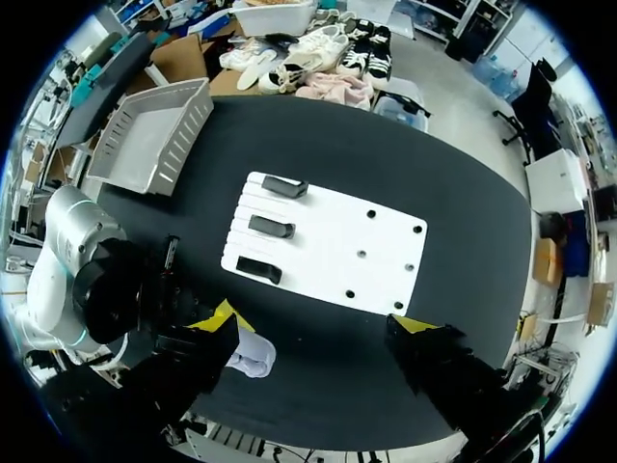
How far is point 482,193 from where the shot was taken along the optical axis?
305 mm

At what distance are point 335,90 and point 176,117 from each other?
456mm

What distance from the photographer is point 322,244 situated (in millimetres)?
293

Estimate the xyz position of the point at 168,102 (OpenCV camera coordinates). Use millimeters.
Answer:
(-350, -338, 309)

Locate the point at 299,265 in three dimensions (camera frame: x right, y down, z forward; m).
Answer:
(-0.019, 0.034, 0.292)

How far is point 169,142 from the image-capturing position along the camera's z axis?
246mm

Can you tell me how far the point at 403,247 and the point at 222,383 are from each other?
40.2 centimetres

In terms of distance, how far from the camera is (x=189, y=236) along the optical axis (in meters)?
0.306

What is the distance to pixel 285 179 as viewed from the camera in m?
0.303

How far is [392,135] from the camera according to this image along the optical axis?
1.035 ft

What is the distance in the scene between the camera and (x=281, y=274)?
0.837 ft

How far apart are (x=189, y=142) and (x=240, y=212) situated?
0.635 feet

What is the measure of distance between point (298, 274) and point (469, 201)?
350mm

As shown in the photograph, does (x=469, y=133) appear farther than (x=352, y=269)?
Yes

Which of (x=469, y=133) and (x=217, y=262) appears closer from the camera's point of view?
(x=217, y=262)

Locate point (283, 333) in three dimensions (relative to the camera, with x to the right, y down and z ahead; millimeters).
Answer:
(-45, 142, 293)

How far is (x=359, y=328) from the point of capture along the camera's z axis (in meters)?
0.291

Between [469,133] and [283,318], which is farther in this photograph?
[469,133]

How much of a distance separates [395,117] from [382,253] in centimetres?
94.6

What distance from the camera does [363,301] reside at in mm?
286

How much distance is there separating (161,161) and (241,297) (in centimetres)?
26.5
